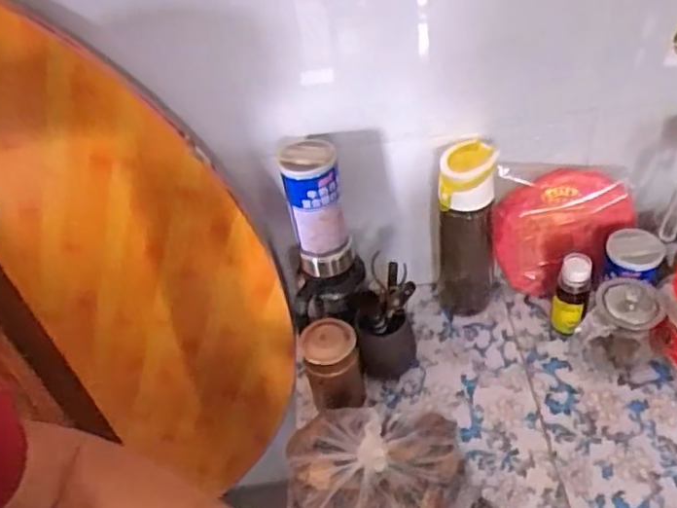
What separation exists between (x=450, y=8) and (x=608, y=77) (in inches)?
8.26

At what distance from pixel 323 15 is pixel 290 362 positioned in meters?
0.492

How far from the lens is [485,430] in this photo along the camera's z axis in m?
0.780

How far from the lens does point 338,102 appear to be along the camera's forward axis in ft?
2.540

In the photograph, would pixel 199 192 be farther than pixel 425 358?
No

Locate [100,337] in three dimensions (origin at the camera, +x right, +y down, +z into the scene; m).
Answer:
(-0.319, 0.112, 0.895)

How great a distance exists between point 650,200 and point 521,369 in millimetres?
284

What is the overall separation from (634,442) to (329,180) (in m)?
0.462

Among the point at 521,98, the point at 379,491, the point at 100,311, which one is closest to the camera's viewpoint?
the point at 379,491

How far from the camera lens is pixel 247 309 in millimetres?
870

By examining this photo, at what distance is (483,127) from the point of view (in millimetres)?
803

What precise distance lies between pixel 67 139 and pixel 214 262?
0.711 feet

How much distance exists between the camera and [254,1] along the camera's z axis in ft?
2.295

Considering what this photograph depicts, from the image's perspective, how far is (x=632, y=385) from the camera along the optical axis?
2.625 ft

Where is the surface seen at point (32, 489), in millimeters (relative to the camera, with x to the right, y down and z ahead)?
(-167, 129, 366)

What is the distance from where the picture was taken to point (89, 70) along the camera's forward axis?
676 mm

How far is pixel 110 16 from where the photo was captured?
69.0 cm

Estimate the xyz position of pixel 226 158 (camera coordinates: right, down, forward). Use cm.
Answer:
(-13.5, -11.5, 79.6)

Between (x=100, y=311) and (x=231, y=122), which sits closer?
(x=231, y=122)

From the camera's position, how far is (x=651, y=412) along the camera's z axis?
77.4 centimetres

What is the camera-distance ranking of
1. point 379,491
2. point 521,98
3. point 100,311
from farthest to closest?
point 100,311, point 521,98, point 379,491

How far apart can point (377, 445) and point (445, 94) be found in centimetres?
41.0

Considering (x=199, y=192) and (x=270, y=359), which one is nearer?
(x=199, y=192)
